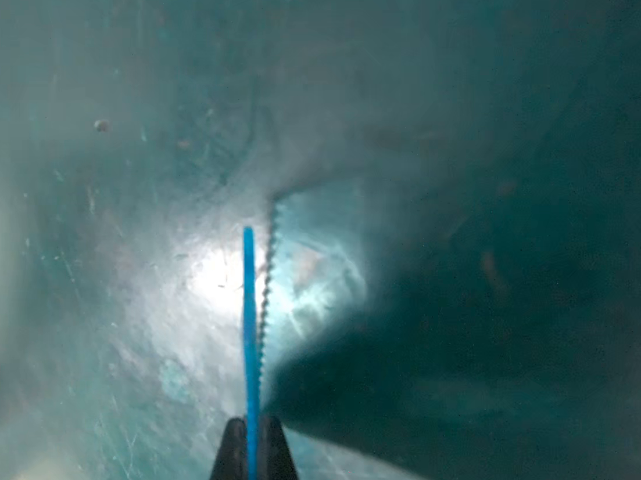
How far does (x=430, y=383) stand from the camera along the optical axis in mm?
84

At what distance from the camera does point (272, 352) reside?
96 mm

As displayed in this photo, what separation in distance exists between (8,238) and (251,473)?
0.383 feet

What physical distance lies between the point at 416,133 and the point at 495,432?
2.14 inches

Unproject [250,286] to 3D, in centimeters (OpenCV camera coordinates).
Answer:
(-1.7, 1.0, 8.9)

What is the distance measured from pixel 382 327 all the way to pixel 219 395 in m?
0.054

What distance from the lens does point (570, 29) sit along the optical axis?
0.190ft

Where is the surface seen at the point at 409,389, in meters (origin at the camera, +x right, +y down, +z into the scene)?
(0.017, 0.028, 0.086)

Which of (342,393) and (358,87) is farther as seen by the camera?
(342,393)

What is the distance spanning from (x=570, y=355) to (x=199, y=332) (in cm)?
7.8

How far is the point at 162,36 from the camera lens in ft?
0.250

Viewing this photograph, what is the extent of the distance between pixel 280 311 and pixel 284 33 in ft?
0.179

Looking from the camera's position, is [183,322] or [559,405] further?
[183,322]

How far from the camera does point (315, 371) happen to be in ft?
0.306

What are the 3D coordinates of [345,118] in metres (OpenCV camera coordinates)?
(0.004, -0.020, 0.071)

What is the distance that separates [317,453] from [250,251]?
0.052m

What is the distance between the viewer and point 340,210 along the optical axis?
7.7cm

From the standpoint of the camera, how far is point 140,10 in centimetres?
7.6

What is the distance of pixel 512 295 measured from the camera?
0.073 meters

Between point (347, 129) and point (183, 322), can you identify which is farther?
point (183, 322)

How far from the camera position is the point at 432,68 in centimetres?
6.4
